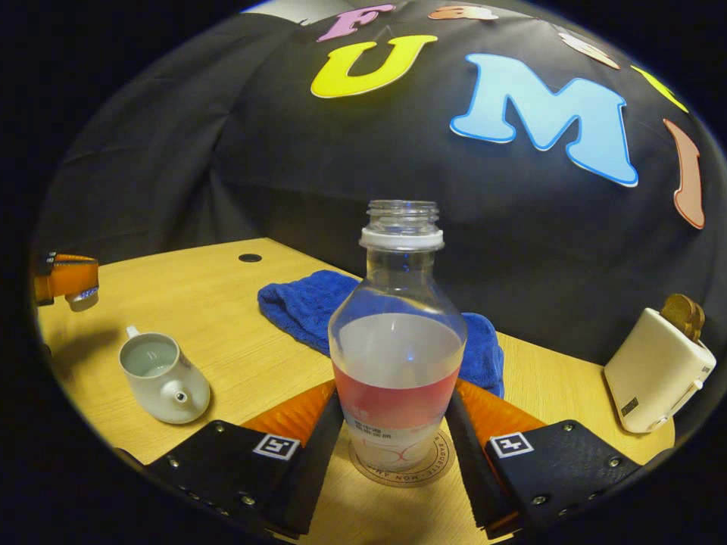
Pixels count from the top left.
Measured in 3D, the distance from the point at x=364, y=291 to the point at x=542, y=326 is 41.7 cm.
Of the point at x=207, y=227 and the point at x=542, y=326, the one with the larger depth is the point at x=207, y=227.
Between the point at x=207, y=309 and the point at x=274, y=441, the more distant from the lens is the point at x=207, y=309.
